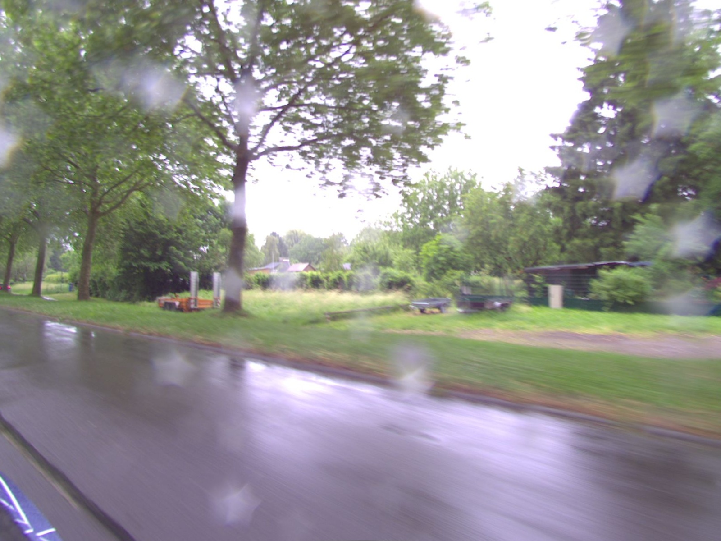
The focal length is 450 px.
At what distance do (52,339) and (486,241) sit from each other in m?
33.3

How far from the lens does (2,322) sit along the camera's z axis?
53.2 feet

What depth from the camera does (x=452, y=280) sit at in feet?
97.1

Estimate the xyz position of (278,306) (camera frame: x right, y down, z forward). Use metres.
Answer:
(-4.87, 2.08, 27.00)

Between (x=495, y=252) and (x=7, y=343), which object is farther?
(x=495, y=252)

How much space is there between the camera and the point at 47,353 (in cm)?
902

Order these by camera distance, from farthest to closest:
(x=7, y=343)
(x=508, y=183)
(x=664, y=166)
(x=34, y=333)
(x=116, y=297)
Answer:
1. (x=116, y=297)
2. (x=508, y=183)
3. (x=664, y=166)
4. (x=34, y=333)
5. (x=7, y=343)

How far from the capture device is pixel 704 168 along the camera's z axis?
93.7 feet

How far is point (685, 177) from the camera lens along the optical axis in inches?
1110

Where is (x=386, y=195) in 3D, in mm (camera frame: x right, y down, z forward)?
(1101, -3099, 19021)

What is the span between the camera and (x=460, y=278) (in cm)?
2967

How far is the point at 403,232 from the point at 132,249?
3505 centimetres

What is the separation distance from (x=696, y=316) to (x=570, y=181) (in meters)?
15.2

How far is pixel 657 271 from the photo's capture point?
74.2 ft

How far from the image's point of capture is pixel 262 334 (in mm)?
9436

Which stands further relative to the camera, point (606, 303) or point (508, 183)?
point (508, 183)

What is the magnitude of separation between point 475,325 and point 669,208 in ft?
60.3

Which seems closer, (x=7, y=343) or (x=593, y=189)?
(x=7, y=343)

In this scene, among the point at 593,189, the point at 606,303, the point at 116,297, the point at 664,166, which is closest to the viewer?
the point at 606,303

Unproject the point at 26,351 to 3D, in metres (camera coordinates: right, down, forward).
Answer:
(-6.78, 1.60, 9.22)

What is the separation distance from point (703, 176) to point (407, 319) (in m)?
21.6

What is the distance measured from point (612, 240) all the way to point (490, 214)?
8558 mm

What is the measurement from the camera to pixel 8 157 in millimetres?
20924
